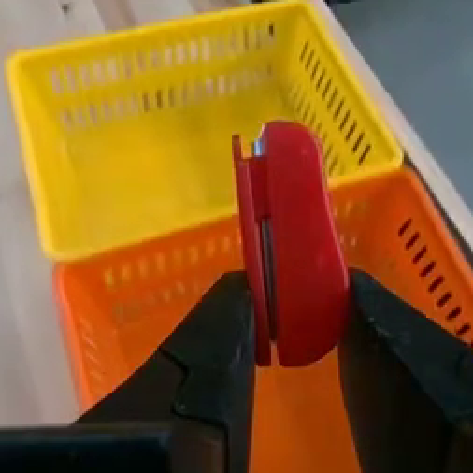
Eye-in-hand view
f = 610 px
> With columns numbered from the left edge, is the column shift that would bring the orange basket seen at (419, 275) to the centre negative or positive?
negative
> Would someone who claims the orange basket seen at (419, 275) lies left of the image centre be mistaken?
yes
